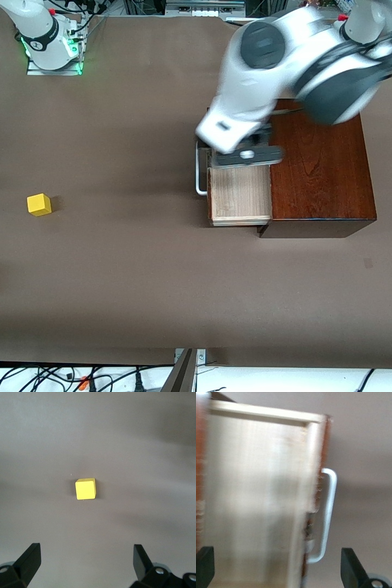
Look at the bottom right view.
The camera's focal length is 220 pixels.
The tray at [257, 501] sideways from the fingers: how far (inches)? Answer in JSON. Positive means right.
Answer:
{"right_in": -2}
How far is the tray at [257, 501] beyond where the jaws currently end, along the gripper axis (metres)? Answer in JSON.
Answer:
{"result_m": 0.21}
